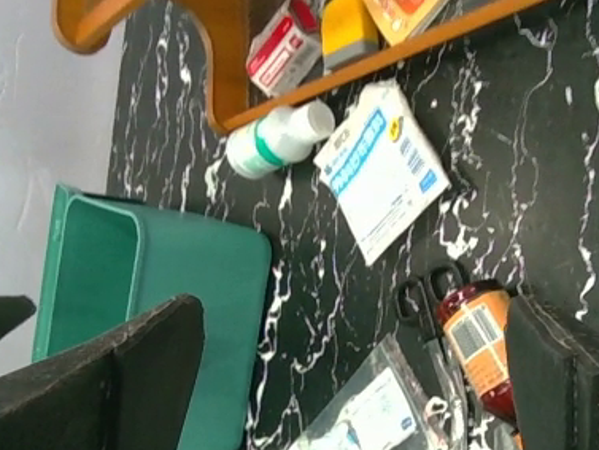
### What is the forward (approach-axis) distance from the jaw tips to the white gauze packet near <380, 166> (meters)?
0.24 m

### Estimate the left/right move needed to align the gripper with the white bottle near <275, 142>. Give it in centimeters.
left by 7 cm

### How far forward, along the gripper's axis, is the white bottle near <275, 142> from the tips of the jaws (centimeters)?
29 cm

